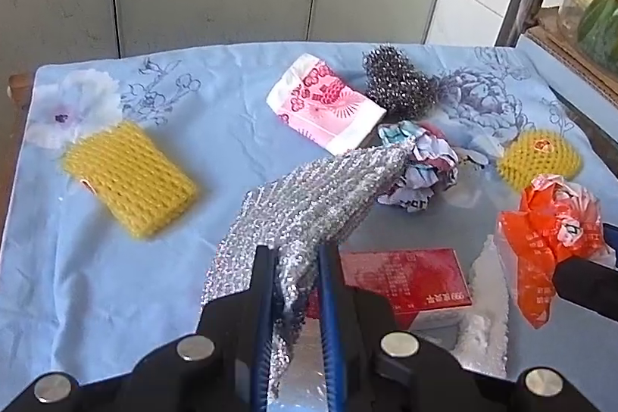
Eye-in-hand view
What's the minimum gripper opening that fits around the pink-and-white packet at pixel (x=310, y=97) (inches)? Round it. 2 in
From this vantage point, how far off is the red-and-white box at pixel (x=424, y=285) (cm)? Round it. 24 cm
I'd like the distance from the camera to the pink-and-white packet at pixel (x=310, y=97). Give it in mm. 349 mm
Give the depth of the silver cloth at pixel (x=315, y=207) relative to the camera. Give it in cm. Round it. 15 cm
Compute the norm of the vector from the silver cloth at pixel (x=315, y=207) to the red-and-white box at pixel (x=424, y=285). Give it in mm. 124 mm
